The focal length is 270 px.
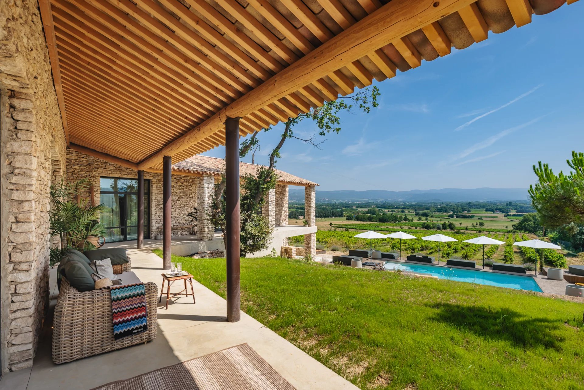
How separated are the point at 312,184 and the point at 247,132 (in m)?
13.0

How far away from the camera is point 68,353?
281 cm

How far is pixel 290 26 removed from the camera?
226 centimetres

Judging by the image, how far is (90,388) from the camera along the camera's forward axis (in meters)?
2.42

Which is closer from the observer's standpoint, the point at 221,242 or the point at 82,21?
the point at 82,21

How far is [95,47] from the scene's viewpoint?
3096mm

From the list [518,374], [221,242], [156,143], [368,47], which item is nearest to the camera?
[368,47]

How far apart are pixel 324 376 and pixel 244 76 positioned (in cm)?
322

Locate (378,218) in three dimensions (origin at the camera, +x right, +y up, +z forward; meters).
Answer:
(14.93, -4.05, 47.16)

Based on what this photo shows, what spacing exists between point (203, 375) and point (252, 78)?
10.3 ft

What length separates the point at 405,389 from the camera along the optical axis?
2.58 metres

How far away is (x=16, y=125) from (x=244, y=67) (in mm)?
2212

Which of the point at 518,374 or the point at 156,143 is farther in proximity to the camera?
the point at 156,143

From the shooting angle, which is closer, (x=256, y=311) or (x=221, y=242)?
(x=256, y=311)

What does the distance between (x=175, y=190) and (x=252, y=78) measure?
11262mm

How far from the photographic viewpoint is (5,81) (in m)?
2.30

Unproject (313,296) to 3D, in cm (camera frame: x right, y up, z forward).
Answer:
(42, -195, 523)

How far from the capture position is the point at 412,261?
56.0ft

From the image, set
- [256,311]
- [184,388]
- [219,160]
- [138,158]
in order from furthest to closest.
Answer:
[219,160]
[138,158]
[256,311]
[184,388]

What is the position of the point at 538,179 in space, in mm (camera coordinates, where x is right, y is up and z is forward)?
(6024, 372, 6664)

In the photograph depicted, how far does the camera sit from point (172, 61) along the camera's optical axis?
307cm

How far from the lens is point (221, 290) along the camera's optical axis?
17.9 ft

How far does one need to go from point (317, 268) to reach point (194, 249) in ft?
18.6
